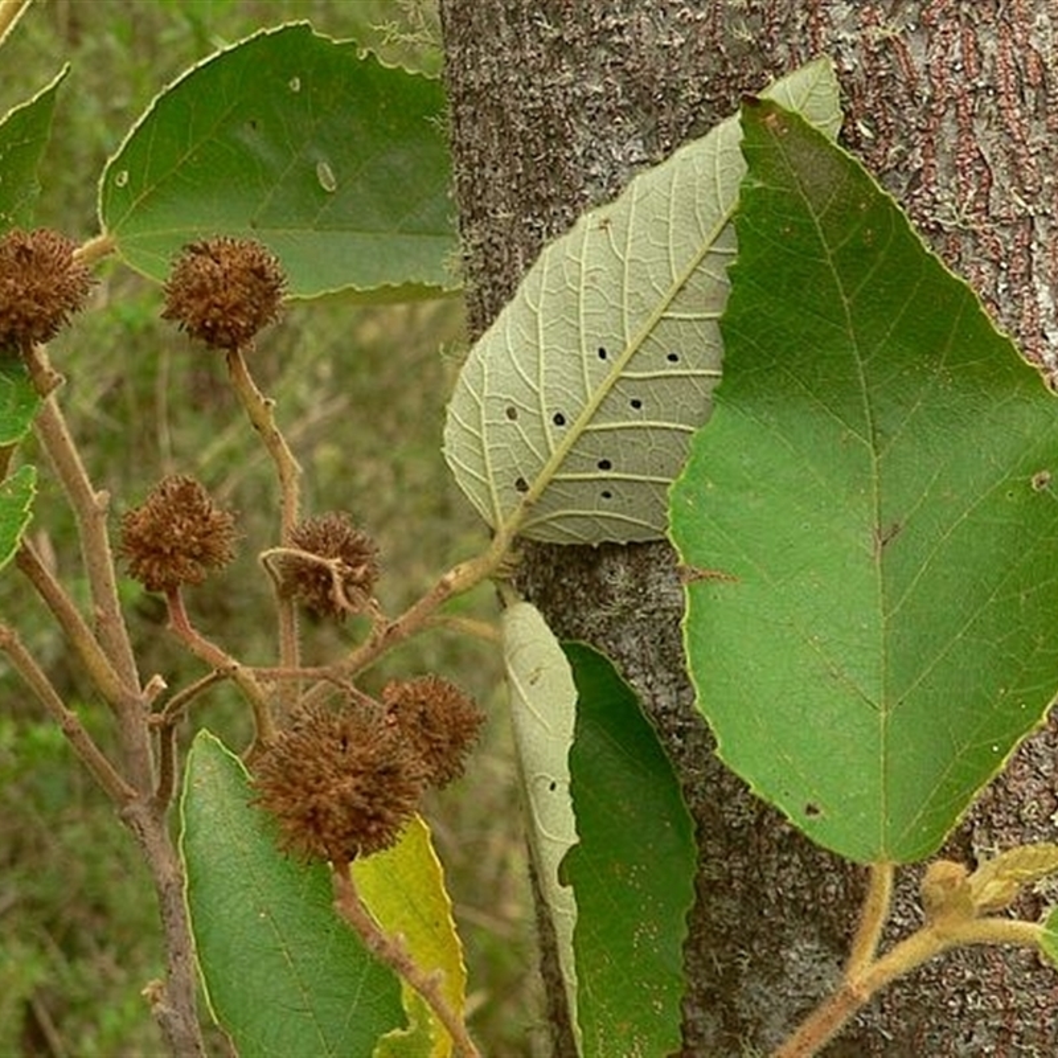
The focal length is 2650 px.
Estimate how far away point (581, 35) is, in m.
0.370
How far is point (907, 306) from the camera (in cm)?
33.6
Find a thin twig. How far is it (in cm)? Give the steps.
Location: (286, 487)
Edge pixels: (241, 349), (296, 667)
Size in pixels = sqrt((296 - 241)^2 + (667 - 349)^2) = 323 px
True size: about 4.8 cm
Distance from the camera = focal length * true size / size in pixels = 2650 * 4.8 / 323 = 39.4 cm
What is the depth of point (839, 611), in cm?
34.0
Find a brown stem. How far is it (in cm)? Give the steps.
Location: (95, 573)
Edge pixels: (40, 347), (151, 787)
Size in pixels = sqrt((151 - 40)^2 + (787 - 347)^2) = 454 px
True size: about 6.9 cm
Distance from the camera = focal length * true size / size in pixels = 2650 * 6.9 / 454 = 40.3 cm
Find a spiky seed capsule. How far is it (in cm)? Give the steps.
Location: (339, 784)
Edge pixels: (254, 786), (422, 782)
Size in pixels = sqrt((422 - 254)^2 + (786 - 782)^2) = 168 px
True size: about 2.1 cm
Distance from the camera = focal length * true size / size in pixels = 2650 * 2.1 / 168 = 33.1 cm
